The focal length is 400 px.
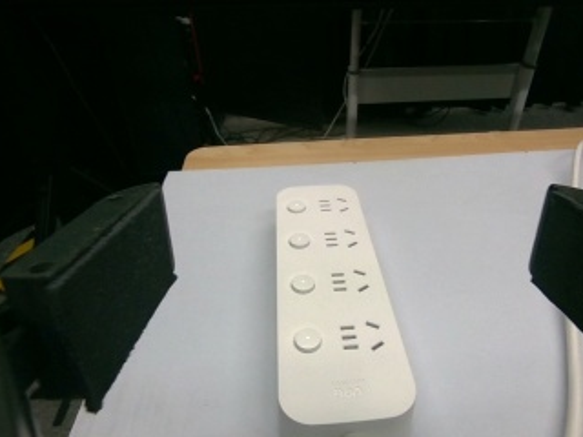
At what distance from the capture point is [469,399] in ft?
0.679

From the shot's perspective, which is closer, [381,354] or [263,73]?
[381,354]

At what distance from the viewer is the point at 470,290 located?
27.2 centimetres

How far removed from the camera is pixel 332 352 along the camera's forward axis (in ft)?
0.671

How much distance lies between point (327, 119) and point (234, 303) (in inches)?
68.51

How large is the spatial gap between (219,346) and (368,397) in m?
0.102

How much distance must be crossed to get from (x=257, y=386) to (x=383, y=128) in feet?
6.427

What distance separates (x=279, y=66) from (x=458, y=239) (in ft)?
5.426

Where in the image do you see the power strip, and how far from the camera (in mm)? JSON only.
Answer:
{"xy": [334, 310], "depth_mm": 227}

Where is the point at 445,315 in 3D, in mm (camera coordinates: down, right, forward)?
(65, 103, 255)

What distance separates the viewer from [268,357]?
0.239 m

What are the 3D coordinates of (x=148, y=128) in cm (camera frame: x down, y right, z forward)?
(-32.1, -50.4, 143.9)

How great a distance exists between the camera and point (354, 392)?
0.186 metres

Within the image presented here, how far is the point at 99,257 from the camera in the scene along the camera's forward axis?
0.070 m

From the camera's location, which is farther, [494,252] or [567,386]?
[494,252]

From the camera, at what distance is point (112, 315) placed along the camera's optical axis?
0.241 feet

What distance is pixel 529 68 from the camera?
1.595 meters

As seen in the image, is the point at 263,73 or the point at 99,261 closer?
the point at 99,261
